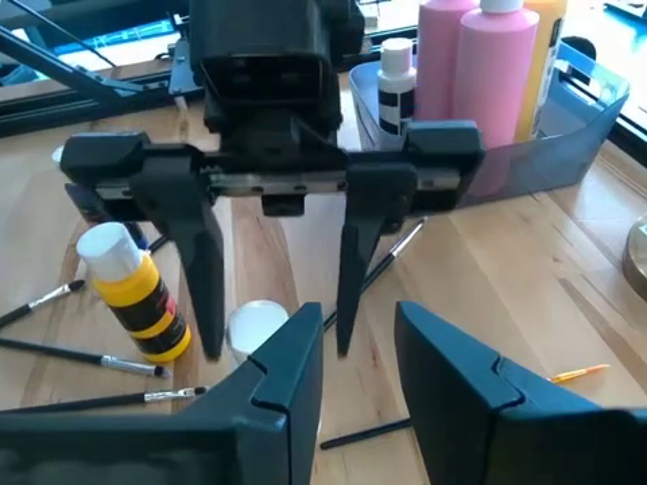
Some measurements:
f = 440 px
Prompt: If the white cap at pixel [107, 248] were slid straight toward the white-capped small bottle at pixel [398, 73], would it move left or right across the image?
Response: right

Prompt: After exchanging the positions of the white cap at pixel [107, 248] and the white-capped small bottle at pixel [398, 73], would the camera see the white-capped small bottle at pixel [398, 73] as the more distant of the two?
Response: no

Prompt: Turning the image 90 degrees counterclockwise, in which half would the white cap at pixel [107, 248] land, top or bottom?
Response: bottom

